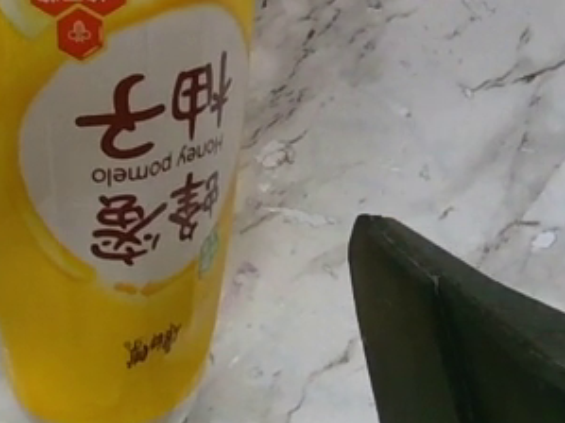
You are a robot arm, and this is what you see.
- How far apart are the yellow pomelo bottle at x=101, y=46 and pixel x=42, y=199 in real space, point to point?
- About 31 millimetres
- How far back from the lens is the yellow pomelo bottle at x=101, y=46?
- About 125 millimetres
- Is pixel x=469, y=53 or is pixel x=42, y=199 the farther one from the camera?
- Pixel x=469, y=53
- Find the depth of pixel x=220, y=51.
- About 142 millimetres
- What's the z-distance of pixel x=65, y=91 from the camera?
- About 128 millimetres
